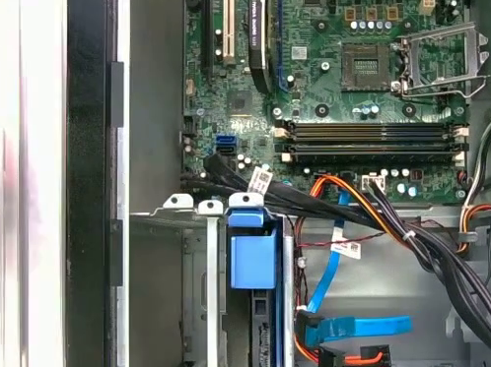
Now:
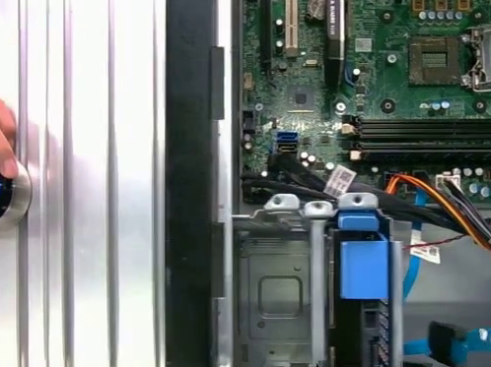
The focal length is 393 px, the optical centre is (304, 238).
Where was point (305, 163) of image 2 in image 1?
[241, 165]
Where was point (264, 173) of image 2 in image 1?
[203, 174]
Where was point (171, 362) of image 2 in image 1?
[71, 343]
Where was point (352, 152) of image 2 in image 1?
[283, 155]
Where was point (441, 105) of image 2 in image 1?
[371, 110]
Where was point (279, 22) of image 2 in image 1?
[218, 31]
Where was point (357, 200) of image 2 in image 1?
[245, 199]
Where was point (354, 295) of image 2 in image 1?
[242, 285]
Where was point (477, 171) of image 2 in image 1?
[404, 172]
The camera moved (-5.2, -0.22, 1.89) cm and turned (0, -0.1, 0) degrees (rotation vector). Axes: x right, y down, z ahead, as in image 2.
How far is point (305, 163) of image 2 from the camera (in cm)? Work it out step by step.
Same point in image 1: (241, 165)
Lens distortion: small
Corrected for the turn = (241, 165) rotated by (0, 0.1, 0) degrees = (242, 165)
Parallax in x = 242 - 305 = -63 px
Pixels from centre = 242 - 304 = -62 px
Depth = (focal length · move right - pixels from centre · move ahead) / parallax = (393 · (-5.2) - (-62) · 1.89) / (-63) = (-2043.6 - (-117.18)) / (-63) = -1926.42 / (-63) = 30.6 cm
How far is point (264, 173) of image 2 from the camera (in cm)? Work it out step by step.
Same point in image 1: (203, 174)
Lens distortion: small
Corrected for the turn = (203, 174) rotated by (0, 0.1, 0) degrees = (204, 174)
Parallax in x = 204 - 264 = -60 px
Pixels from centre = 204 - 304 = -100 px
Depth = (focal length · move right - pixels from centre · move ahead) / parallax = (393 · (-5.2) - (-100) · 1.89) / (-60) = (-2043.6 - (-189)) / (-60) = -1854.6 / (-60) = 30.9 cm
